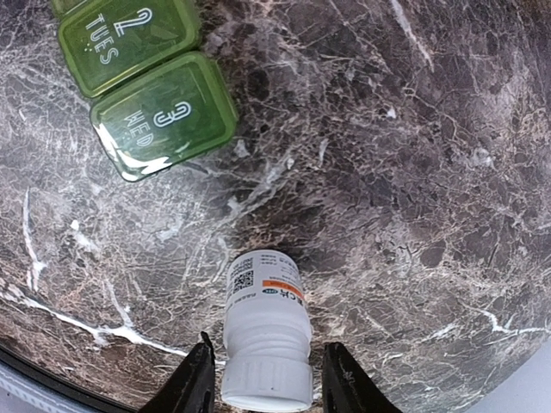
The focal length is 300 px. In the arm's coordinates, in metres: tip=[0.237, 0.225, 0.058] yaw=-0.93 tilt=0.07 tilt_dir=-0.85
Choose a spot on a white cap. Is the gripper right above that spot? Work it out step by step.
White cap: at (259, 383)
Spot straight below the gripper: (268, 356)
Error right in the image ≈ -0.003 m
Error up in the image ≈ 0.007 m (as if seen from straight overhead; perspective puts the point's pixel below the landing spot)
Image right, in the arm's axes = (cos(yaw), sin(yaw)) = (cos(-0.93), sin(-0.93)) = (0.598, -0.802)
Image up, in the arm's axes = (-sin(yaw), cos(yaw)) = (0.802, 0.598)
Move = error right * image right + error up * image up = -0.003 * (0.598, -0.802) + 0.007 * (0.802, 0.598) = (0.004, 0.007) m
Target = tip + move = (0.237, 0.225) + (0.004, 0.007) = (0.241, 0.232) m
Distance to move = sqrt(0.004^2 + 0.007^2) = 0.008 m
Lined up (within 0.02 m)? 0.008 < 0.02, so yes
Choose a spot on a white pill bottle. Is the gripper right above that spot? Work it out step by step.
White pill bottle: at (267, 327)
Spot straight below the gripper: (268, 356)
Error right in the image ≈ 0.000 m
Error up in the image ≈ 0.010 m
Image right, in the arm's axes = (cos(yaw), sin(yaw)) = (cos(-0.93), sin(-0.93)) = (0.598, -0.802)
Image up, in the arm's axes = (-sin(yaw), cos(yaw)) = (0.802, 0.598)
Move = error right * image right + error up * image up = 0.000 * (0.598, -0.802) + 0.010 * (0.802, 0.598) = (0.008, 0.006) m
Target = tip + move = (0.237, 0.225) + (0.008, 0.006) = (0.245, 0.231) m
Distance to move = sqrt(0.008^2 + 0.006^2) = 0.010 m
Lined up (within 0.02 m)? 0.010 < 0.02, so yes
